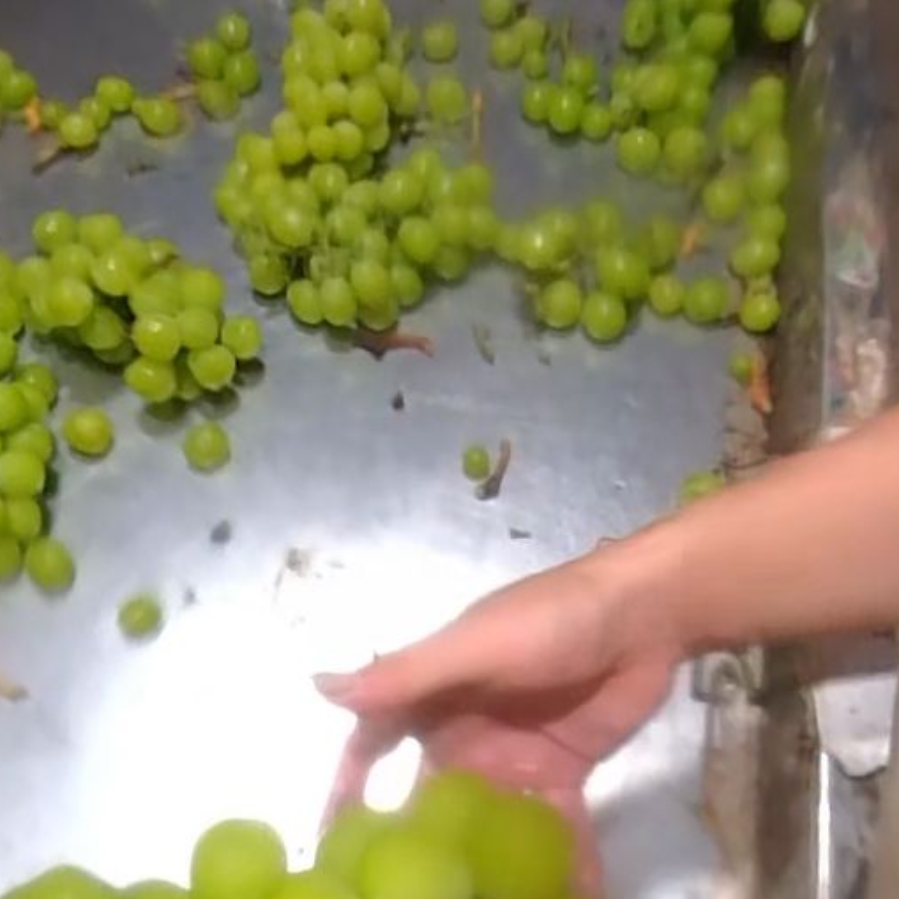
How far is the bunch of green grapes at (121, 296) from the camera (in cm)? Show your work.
Endpoints: (32, 225), (252, 364)
True size: about 14.9 cm
Size in pixels = sqrt((252 - 32)^2 + (364 - 225)^2) = 260 px
Focal length: about 1020 px
Depth = focal length * true size / size in pixels = 1020 * 14.9 / 260 = 58.5 cm
